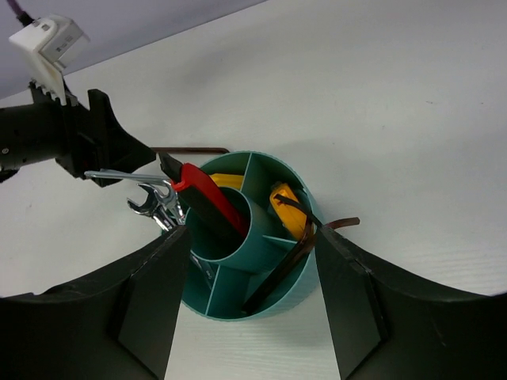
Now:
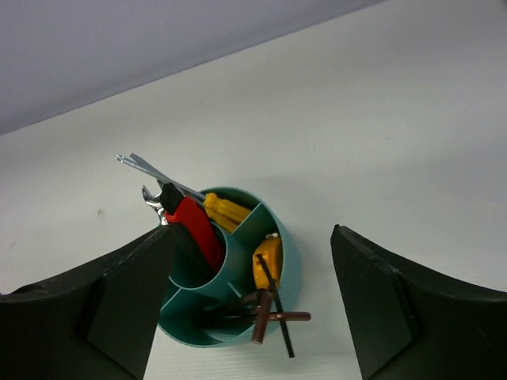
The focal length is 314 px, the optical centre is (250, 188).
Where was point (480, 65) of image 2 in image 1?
out of view
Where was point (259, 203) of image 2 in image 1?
[288, 169]
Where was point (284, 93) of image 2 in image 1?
[315, 49]
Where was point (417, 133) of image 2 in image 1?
[467, 96]
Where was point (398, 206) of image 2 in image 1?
[441, 178]
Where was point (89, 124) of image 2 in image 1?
[104, 82]
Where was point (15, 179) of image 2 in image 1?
hidden
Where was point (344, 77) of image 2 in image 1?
[384, 31]
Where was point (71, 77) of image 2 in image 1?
[84, 30]
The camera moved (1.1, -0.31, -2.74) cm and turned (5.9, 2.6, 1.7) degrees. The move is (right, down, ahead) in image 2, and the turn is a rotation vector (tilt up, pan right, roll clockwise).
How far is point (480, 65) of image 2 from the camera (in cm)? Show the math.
In image 1: out of view, so can't triangulate
Estimated depth: about 37.1 cm
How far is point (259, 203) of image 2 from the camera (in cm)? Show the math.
In image 1: (288, 169)
Lens distortion: small
Without the rotation = (288, 169) rotated by (-5.9, -2.6, -1.7) degrees = (273, 200)
Shift in x = 273 - 259 = 14 px
Pixels from centre = 273 - 250 = 23 px
Depth = (focal length * move right - pixels from centre * move ahead) / shift = (314 * 1.1 - 23 * (-2.74)) / 14 = (345.4 - (-63.02)) / 14 = 408.42 / 14 = 29.2 cm
